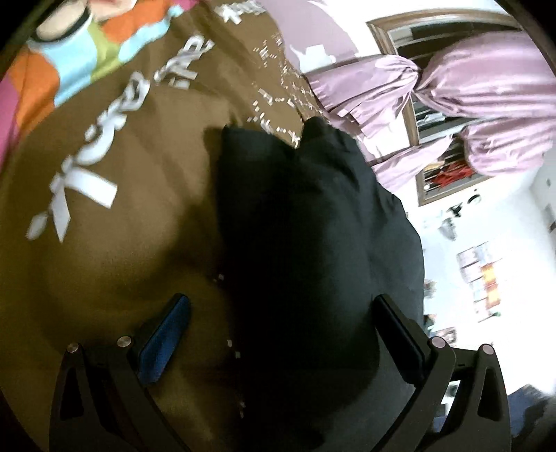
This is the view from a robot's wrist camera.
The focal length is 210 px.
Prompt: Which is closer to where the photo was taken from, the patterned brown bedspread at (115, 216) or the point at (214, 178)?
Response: The patterned brown bedspread at (115, 216)

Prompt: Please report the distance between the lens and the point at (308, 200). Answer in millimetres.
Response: 126 millimetres

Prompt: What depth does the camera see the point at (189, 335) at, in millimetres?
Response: 104 millimetres

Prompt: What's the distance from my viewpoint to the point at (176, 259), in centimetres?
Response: 12.3 centimetres

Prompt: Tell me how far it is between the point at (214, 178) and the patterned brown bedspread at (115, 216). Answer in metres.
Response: 0.083 metres

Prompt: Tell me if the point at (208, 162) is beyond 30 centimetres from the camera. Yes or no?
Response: No

